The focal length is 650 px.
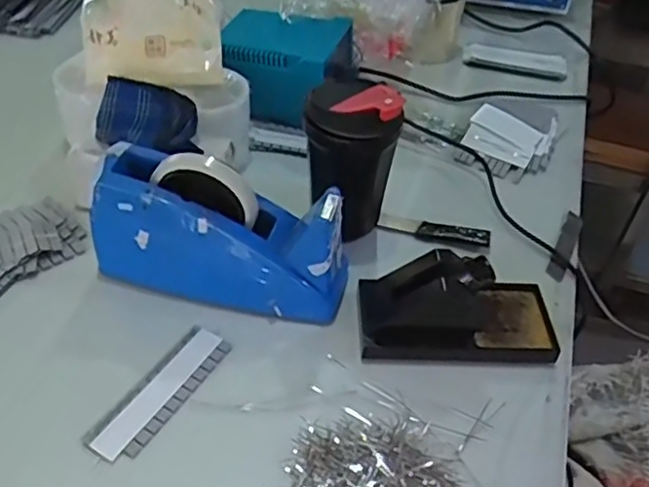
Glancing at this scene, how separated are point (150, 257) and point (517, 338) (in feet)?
1.029

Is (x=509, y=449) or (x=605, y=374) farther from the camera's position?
(x=605, y=374)

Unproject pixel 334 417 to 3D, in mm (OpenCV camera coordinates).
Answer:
(8, 129, 481)

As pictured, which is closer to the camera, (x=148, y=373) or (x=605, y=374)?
(x=148, y=373)

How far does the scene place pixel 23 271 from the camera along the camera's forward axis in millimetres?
567

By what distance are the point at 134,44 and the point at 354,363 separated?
0.360 meters

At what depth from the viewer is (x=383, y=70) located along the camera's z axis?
2.741ft

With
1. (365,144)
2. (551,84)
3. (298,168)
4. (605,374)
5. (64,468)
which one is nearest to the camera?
(64,468)

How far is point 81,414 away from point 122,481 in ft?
0.215

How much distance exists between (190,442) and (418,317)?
0.205 meters

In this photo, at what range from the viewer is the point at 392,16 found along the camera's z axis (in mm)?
712

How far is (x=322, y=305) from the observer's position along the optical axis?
21.39 inches

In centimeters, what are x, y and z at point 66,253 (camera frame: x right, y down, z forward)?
(-23.5, 0.9, 59.0)

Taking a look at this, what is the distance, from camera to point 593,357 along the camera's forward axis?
1.724 m

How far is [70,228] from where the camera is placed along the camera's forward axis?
606mm

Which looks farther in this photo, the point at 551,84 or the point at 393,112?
the point at 551,84

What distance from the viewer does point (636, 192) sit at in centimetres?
156.6

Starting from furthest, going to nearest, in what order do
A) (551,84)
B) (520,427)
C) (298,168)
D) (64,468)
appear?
(551,84) → (298,168) → (520,427) → (64,468)

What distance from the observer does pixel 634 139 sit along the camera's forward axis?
52.79 inches

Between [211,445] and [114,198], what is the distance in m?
0.208

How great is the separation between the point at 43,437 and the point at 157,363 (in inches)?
3.76

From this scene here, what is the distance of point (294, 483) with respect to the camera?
1.458 ft

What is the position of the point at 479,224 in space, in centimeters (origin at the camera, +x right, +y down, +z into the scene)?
(16.3, -2.0, 67.7)
